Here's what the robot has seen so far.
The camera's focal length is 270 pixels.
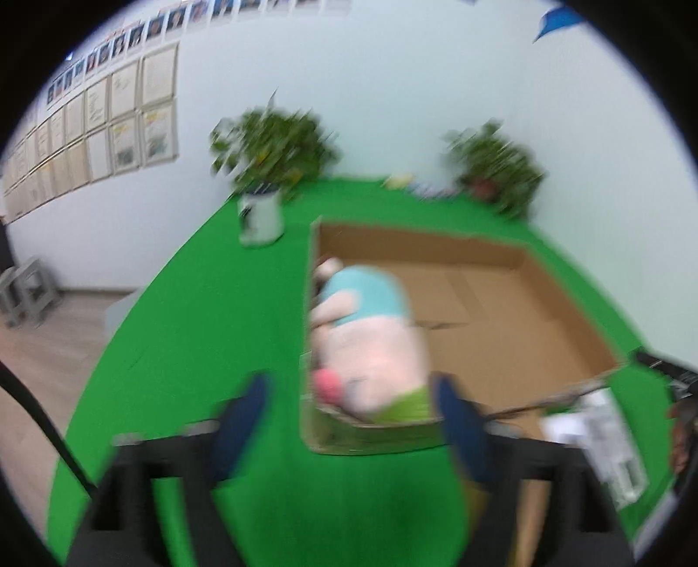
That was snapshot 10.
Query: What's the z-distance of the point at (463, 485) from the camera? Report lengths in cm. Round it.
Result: about 19 centimeters
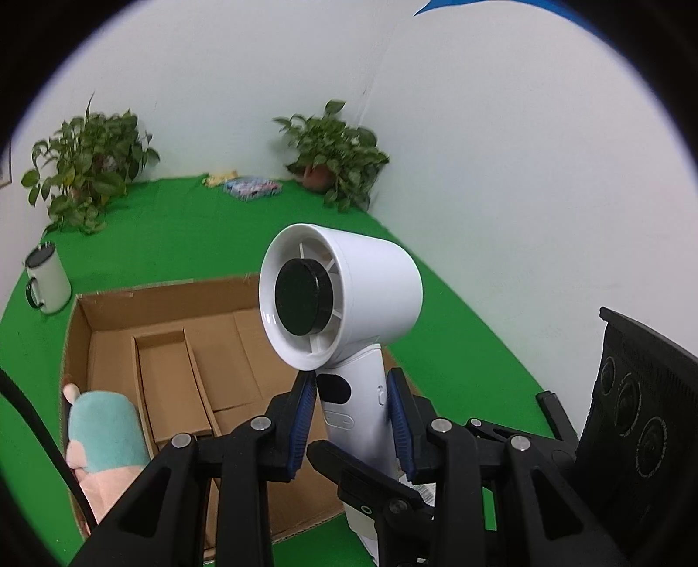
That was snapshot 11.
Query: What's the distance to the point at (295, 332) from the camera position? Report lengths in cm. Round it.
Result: about 10 centimeters
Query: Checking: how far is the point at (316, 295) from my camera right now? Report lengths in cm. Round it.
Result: about 9 centimeters
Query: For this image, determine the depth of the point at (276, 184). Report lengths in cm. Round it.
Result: about 94 centimeters
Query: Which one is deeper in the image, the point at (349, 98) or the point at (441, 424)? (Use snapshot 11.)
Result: the point at (349, 98)
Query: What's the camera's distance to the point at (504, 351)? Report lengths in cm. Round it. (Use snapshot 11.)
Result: about 62 centimeters
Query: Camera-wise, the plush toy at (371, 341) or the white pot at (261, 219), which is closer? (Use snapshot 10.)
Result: the plush toy
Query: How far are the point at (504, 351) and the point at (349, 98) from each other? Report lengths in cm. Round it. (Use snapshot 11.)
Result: about 121 centimeters
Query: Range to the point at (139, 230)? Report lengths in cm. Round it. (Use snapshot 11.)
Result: about 52 centimeters
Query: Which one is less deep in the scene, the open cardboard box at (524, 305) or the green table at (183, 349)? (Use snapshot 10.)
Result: the green table
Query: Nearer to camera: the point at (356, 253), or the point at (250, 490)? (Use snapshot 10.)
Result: the point at (250, 490)
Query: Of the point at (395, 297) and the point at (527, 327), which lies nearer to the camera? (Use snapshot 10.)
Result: the point at (395, 297)
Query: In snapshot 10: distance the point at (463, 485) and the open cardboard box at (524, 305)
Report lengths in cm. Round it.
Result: about 37 centimeters
